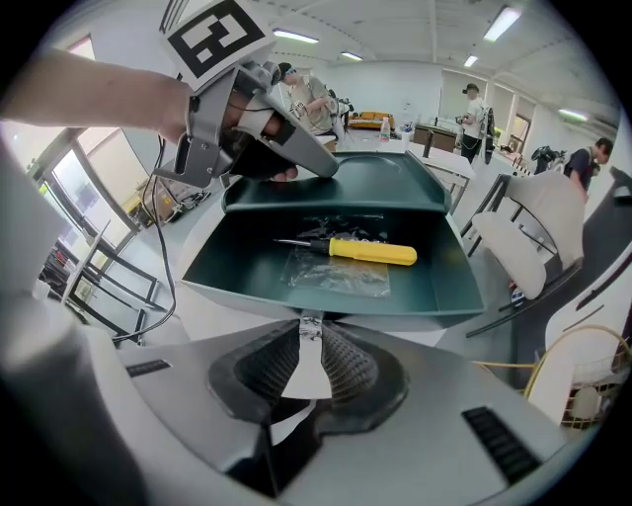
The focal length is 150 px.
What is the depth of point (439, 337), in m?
0.106
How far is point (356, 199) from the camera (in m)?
0.133
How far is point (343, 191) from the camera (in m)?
0.144
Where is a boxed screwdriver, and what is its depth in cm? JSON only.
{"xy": [370, 253], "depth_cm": 15.4}
